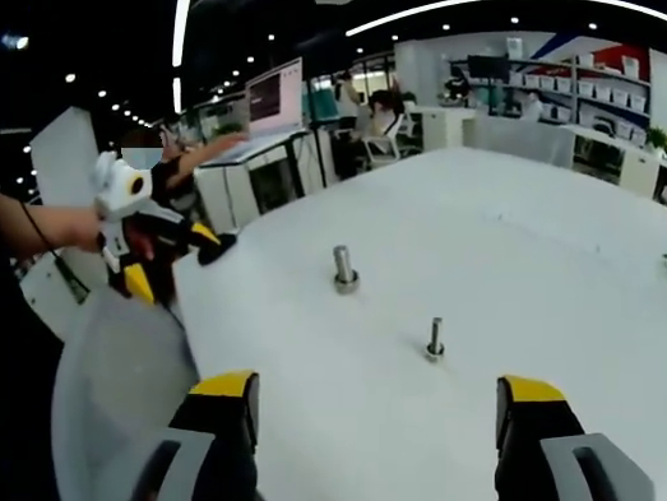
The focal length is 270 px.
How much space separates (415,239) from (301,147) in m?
1.907

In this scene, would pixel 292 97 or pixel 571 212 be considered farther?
pixel 292 97

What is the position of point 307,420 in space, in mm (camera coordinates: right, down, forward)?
(-30, 166, 229)

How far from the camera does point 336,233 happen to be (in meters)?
0.542

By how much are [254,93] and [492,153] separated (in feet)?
3.262

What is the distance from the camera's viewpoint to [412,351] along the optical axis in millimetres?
274

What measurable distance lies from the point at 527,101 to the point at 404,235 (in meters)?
4.657

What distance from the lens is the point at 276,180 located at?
2.372 meters

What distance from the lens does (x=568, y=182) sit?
583 millimetres

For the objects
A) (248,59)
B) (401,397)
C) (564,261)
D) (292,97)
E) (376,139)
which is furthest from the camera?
(248,59)

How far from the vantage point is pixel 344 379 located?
263mm

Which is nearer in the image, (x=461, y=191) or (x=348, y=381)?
(x=348, y=381)

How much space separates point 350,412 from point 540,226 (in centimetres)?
48.7

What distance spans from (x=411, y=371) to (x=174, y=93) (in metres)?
5.465

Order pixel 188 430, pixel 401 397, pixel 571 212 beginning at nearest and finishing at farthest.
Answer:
pixel 188 430, pixel 401 397, pixel 571 212

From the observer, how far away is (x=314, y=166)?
2260 millimetres

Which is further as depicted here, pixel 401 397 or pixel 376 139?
pixel 376 139

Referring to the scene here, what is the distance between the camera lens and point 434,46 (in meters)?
3.451

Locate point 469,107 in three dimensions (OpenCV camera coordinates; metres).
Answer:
(1.988, -2.215, 3.310)

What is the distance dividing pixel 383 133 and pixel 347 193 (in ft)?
5.912

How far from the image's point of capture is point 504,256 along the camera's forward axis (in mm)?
374

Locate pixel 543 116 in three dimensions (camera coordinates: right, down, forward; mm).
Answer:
(3303, -2266, 2990)

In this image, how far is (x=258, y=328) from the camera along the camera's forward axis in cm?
35.6
